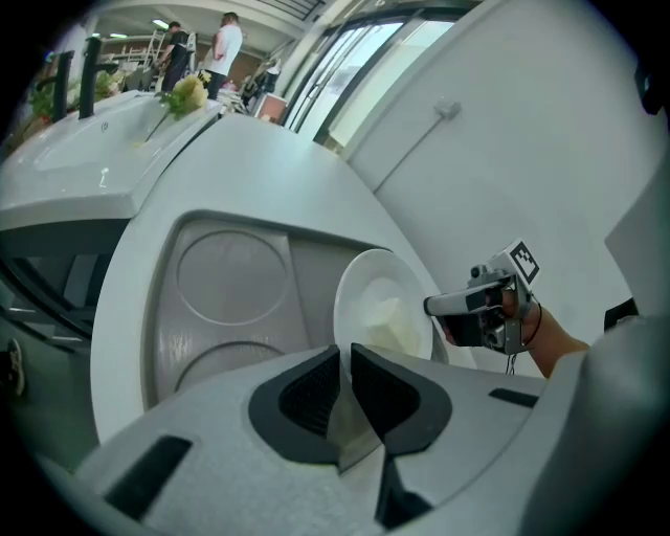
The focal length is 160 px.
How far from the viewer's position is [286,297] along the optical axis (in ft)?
0.479

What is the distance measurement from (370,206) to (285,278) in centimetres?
43.1

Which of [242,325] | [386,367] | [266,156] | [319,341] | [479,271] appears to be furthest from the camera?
[266,156]

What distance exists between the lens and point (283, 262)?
166 millimetres

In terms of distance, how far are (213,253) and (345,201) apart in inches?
14.07

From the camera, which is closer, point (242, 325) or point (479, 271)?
point (242, 325)

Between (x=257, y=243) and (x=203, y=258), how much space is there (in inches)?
2.18

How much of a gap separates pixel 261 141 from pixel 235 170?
25.7 cm

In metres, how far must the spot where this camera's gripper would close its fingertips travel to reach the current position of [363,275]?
0.063

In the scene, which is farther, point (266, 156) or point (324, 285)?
point (266, 156)

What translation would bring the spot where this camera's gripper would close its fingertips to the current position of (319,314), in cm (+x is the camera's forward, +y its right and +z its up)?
(5.0, -2.7, 0.4)

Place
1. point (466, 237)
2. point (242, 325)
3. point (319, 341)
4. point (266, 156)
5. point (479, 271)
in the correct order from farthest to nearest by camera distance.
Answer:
point (466, 237) → point (266, 156) → point (479, 271) → point (319, 341) → point (242, 325)

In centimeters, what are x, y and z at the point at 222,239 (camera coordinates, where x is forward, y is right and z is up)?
(13.4, -11.4, 2.8)

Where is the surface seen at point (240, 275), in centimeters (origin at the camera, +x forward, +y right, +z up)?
(12.8, -8.8, -0.8)

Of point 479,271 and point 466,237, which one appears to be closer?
point 479,271

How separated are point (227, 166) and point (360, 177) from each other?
0.693 m

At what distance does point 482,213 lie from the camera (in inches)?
16.28

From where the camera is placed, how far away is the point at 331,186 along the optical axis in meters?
0.418

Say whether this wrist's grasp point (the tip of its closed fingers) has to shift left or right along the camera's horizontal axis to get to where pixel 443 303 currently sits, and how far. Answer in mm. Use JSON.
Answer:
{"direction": "right", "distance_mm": 120}

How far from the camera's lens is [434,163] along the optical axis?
50.4 cm

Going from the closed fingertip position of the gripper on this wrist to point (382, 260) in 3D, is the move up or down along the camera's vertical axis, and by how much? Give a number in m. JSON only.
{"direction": "up", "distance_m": 0.061}

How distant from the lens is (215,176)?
193 millimetres

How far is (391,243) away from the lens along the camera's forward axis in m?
0.408

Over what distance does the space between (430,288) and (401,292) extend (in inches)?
12.03

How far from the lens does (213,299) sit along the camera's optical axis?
0.103 meters

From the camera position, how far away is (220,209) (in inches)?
6.53

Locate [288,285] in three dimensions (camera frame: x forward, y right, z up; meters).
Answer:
(0.155, -0.051, -0.018)
